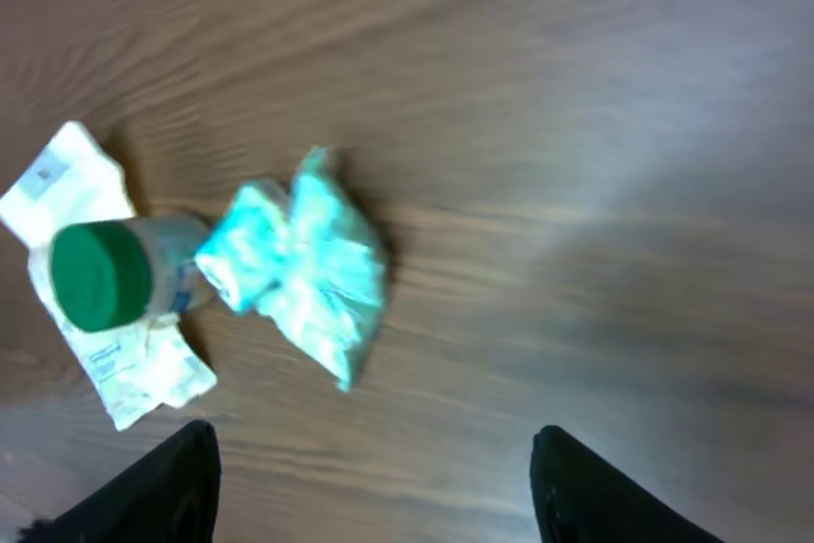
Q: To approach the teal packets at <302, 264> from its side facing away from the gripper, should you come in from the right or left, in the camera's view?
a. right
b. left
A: b.
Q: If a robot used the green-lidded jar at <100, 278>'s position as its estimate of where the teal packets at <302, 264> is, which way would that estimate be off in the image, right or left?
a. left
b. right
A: a.
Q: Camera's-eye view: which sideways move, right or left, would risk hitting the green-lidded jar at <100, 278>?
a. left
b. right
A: a.
